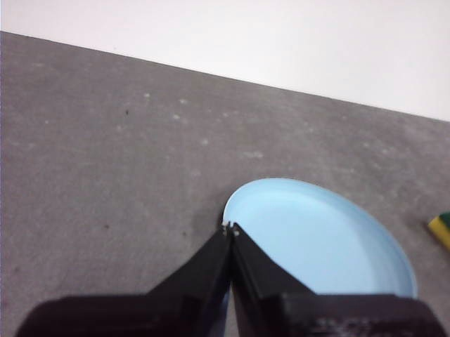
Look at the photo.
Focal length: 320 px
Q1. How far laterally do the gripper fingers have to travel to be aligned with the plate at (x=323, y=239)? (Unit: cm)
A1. right by 10.6 cm

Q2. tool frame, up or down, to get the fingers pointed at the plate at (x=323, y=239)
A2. down

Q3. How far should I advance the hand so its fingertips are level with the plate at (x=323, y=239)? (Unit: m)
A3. 0.197 m

